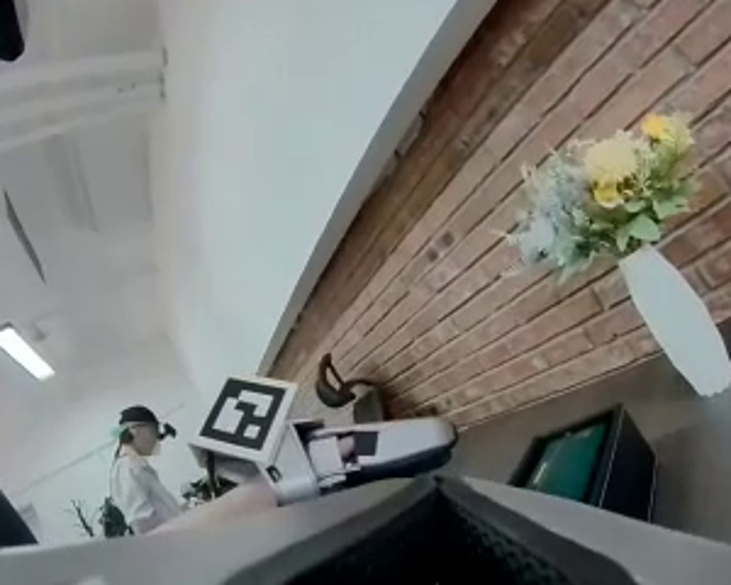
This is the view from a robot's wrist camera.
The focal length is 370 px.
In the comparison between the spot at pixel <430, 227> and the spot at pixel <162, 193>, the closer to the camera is the spot at pixel <430, 227>.
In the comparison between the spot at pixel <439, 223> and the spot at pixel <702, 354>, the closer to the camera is the spot at pixel <702, 354>.
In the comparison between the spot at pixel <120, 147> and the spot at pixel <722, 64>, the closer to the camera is the spot at pixel <722, 64>.
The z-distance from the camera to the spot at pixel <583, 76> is 48.0 centimeters.
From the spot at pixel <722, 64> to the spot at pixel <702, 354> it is 41.3 centimeters.
